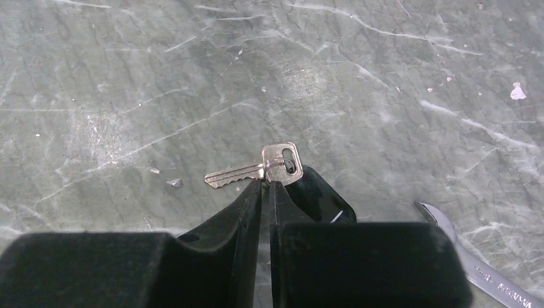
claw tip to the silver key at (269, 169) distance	11mm
